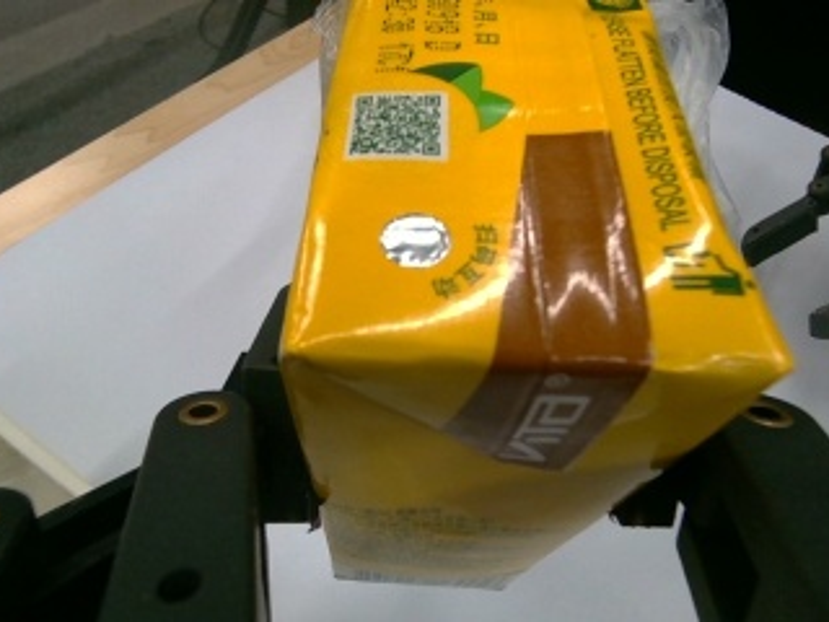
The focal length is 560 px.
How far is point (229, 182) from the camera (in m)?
0.347
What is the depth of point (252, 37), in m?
1.515
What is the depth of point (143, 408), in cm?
26.5
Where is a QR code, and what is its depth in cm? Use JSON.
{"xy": [395, 125], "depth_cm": 6.5}
